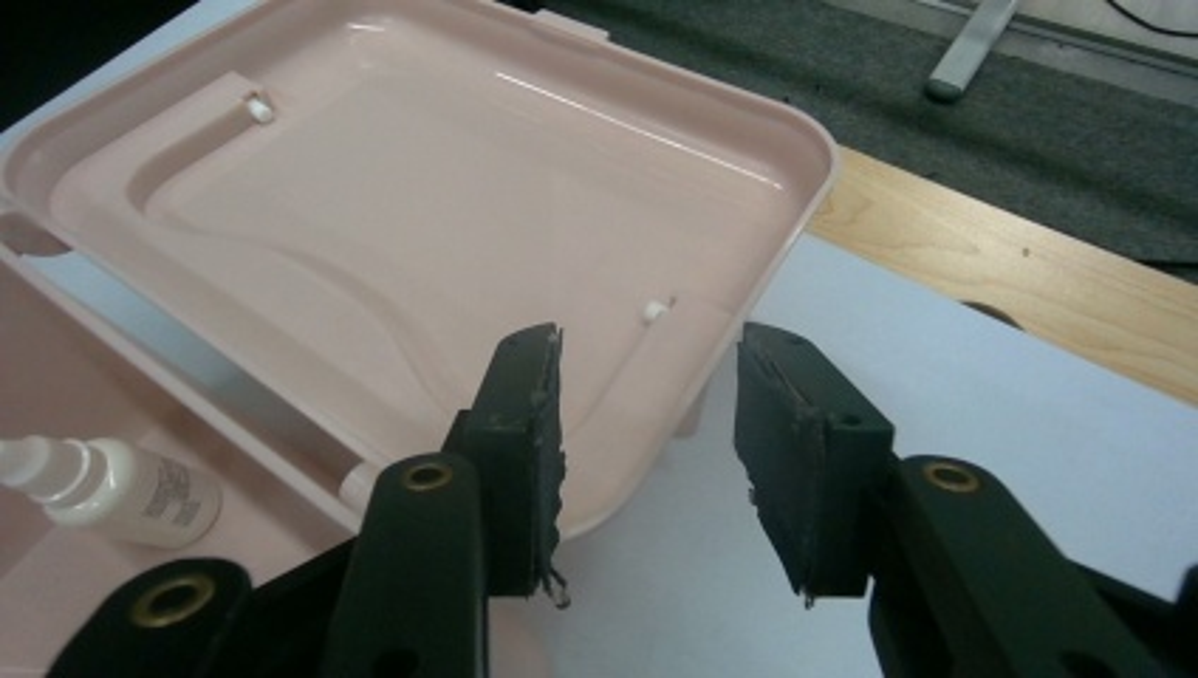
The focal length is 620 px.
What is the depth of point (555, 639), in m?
0.217
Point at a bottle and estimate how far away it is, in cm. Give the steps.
Position in the image: (114, 490)
Opposite edges: (97, 529), (118, 439)
Span in pixels = √((118 - 97)² + (529 - 439)²) = 92 px
Real span ≈ 3.0 cm
Distance from the camera = focal length · real span / span in pixels = 620 · 3.0 / 92 = 20.2 cm
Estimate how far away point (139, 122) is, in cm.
20.5
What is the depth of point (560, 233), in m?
0.190
